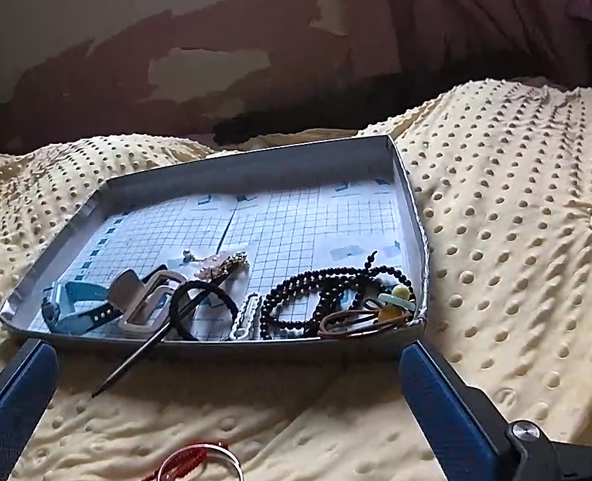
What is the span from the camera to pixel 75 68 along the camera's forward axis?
111.8 centimetres

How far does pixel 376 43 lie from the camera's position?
974 millimetres

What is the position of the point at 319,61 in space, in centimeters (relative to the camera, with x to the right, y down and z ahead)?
(8.0, -50.1, 107.3)

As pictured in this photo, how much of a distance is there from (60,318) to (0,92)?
4.626 feet

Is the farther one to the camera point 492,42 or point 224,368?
point 492,42

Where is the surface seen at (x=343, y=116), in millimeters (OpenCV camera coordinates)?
(144, -353, 1133)

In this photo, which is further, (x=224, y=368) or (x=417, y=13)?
(x=417, y=13)

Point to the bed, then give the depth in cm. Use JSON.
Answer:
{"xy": [553, 311], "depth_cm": 21.6}

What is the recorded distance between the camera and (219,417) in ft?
0.719

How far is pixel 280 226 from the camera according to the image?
0.368 m

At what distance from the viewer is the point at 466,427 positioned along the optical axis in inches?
3.07

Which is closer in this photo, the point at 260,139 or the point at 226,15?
the point at 260,139

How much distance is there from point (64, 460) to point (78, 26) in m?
1.315

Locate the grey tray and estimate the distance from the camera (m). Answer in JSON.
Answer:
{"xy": [249, 172], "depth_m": 0.439}

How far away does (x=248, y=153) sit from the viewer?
1.433ft

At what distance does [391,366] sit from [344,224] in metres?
0.151

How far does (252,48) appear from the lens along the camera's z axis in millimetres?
1072

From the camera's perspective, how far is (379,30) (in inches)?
37.54

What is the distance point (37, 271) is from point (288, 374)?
280 mm
